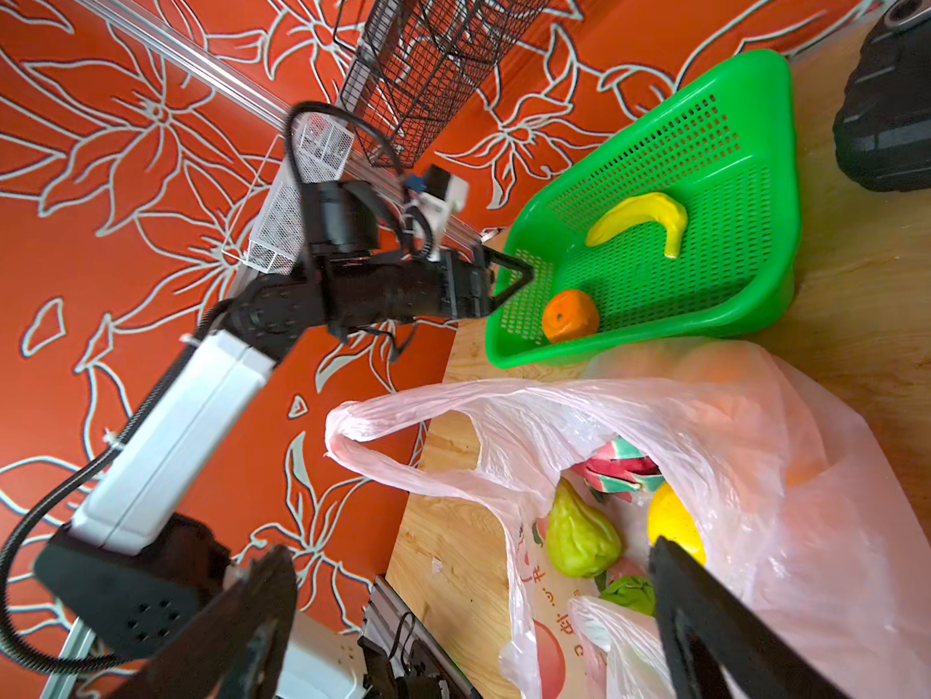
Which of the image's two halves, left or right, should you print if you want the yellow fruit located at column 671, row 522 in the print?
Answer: right
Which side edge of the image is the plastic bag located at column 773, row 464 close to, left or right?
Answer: right
